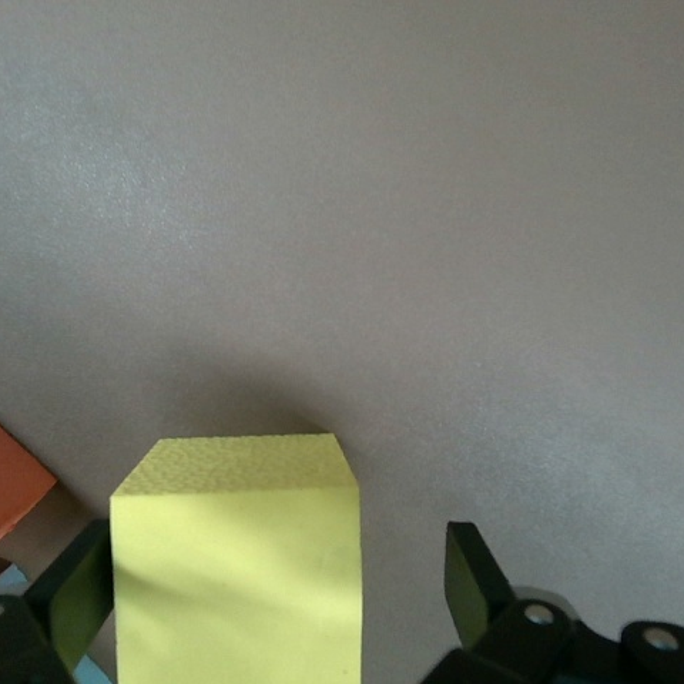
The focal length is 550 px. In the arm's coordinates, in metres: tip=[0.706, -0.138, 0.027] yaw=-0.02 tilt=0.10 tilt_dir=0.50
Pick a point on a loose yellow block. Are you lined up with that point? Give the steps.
Loose yellow block: pixel (240, 557)
Going straight down, the gripper lands at: (283, 556)
Offset right in the picture ≈ -0.011 m
Offset up in the picture ≈ 0.014 m
Picture right, in the arm's axes = (cos(yaw), sin(yaw)) = (cos(-0.02), sin(-0.02)) = (1.000, -0.020)
Picture up, in the arm's axes = (-sin(yaw), cos(yaw)) = (0.020, 1.000)
Move = offset right × picture right + offset up × picture up = -0.011 × (1.000, -0.020) + 0.014 × (0.020, 1.000) = (-0.011, 0.014) m
Goal = tip + move = (0.706, -0.138) + (-0.011, 0.014) = (0.695, -0.124) m
Distance to move = √((-0.011)² + 0.014²) = 0.018 m
Lined up (within 0.02 m)? 0.018 < 0.02, so yes
